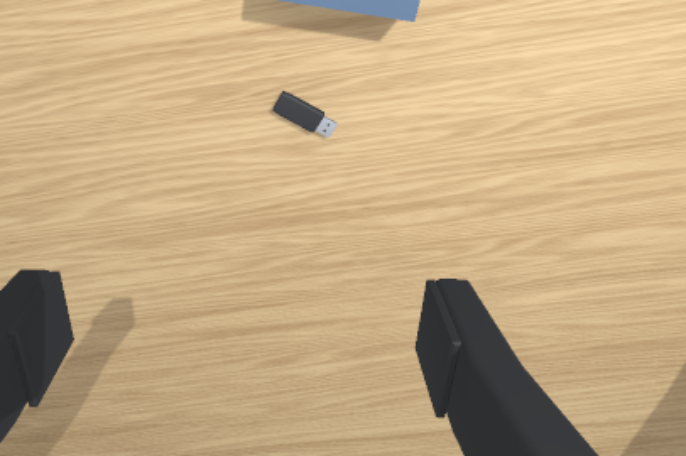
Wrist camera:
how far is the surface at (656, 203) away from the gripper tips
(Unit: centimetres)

~41.8 cm

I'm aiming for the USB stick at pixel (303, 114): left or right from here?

right

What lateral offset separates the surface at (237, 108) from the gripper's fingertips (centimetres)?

left 2.7 cm

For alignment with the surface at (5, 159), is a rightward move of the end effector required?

no

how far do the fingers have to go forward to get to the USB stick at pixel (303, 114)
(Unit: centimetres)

~25.5 cm

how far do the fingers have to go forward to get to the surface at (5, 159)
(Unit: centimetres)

~25.8 cm

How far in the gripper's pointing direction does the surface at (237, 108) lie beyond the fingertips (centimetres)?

~26.2 cm

